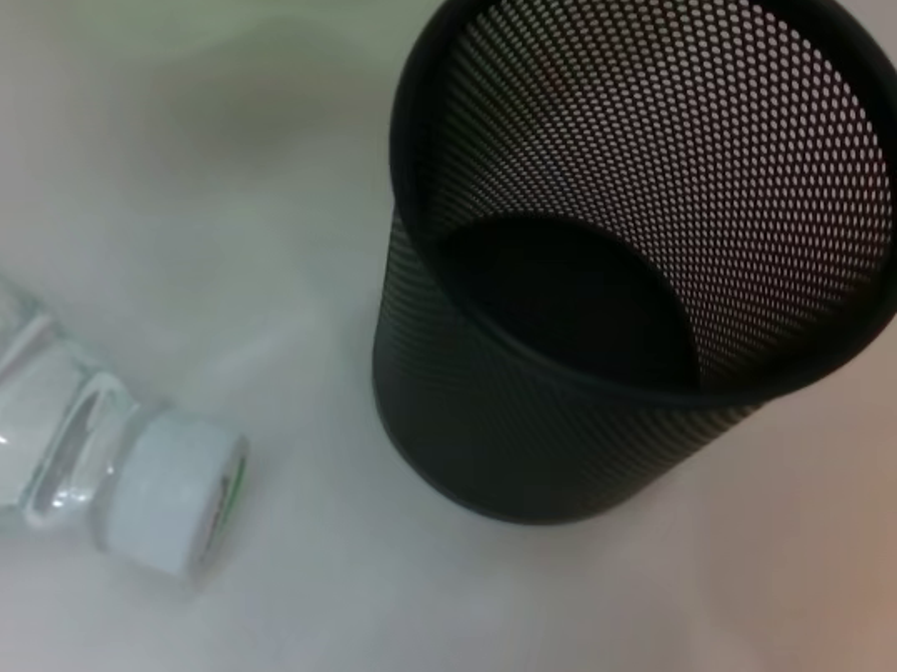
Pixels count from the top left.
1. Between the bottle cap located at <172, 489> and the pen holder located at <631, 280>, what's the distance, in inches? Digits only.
5.1
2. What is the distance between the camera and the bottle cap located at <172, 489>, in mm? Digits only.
194
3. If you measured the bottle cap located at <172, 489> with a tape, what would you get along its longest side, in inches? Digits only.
1.3
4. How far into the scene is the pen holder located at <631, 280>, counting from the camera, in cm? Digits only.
25.7
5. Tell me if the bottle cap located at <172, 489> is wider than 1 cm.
yes
